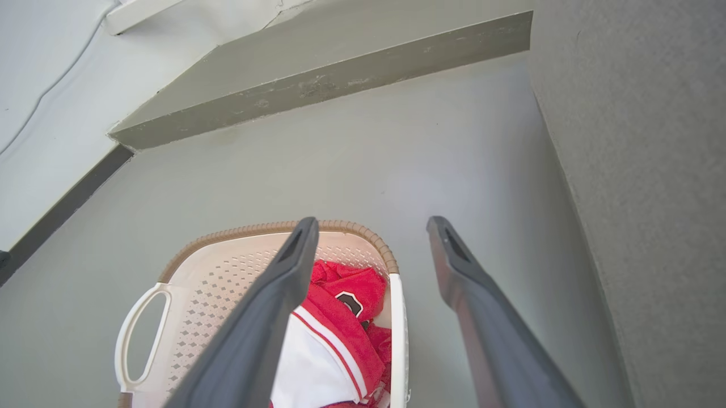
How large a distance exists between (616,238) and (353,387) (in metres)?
0.253

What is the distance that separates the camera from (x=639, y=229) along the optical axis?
158mm

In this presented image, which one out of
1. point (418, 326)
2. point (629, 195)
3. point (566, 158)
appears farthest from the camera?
point (418, 326)

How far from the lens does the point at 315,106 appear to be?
1.961 ft

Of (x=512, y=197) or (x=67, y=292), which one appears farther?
(x=67, y=292)

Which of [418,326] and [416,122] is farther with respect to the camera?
[416,122]

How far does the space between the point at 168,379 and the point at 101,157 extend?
715 mm

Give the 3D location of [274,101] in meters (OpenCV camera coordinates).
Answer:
(-0.190, -0.223, 0.601)

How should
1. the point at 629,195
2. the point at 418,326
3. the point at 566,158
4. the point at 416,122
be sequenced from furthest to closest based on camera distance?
the point at 416,122
the point at 418,326
the point at 566,158
the point at 629,195

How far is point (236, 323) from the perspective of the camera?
0.064m

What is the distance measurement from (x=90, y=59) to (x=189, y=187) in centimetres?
37.4

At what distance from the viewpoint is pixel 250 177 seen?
0.559m

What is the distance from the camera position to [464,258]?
86 millimetres

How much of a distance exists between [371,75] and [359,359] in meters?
0.486

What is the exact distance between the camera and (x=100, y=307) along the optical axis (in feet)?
1.723

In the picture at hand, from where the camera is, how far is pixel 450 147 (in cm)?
44.2

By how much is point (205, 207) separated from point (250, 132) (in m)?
0.193

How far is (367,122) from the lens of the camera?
52.6 cm

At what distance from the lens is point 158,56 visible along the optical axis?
0.680 meters

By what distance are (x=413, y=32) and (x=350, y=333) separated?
0.497 meters

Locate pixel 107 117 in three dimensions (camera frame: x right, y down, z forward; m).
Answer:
(-0.644, -0.218, 0.676)

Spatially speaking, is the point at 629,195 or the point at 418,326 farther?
the point at 418,326

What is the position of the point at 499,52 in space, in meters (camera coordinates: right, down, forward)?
(0.245, -0.271, 0.490)
